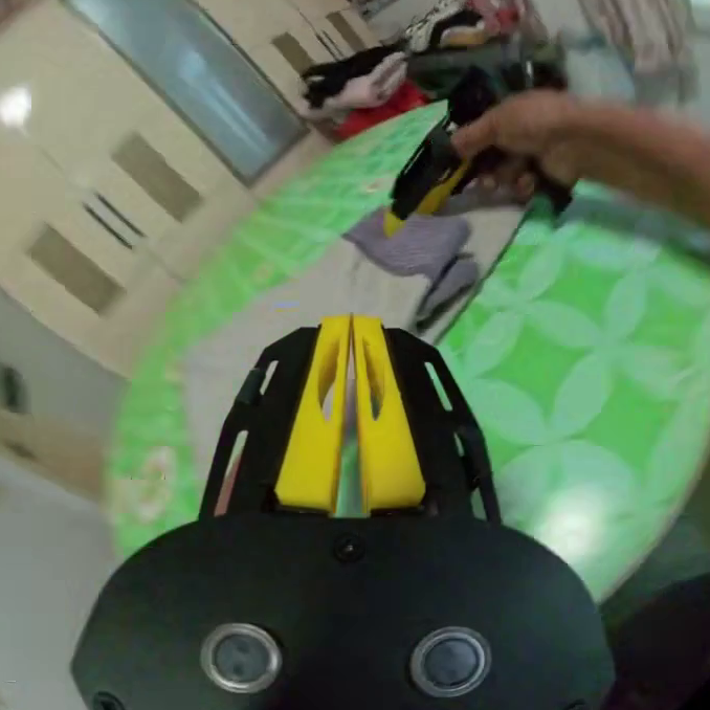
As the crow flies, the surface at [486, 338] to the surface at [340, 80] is 157 cm.
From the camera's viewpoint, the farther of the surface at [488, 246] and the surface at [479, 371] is the surface at [488, 246].
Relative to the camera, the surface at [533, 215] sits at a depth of 33 cm.
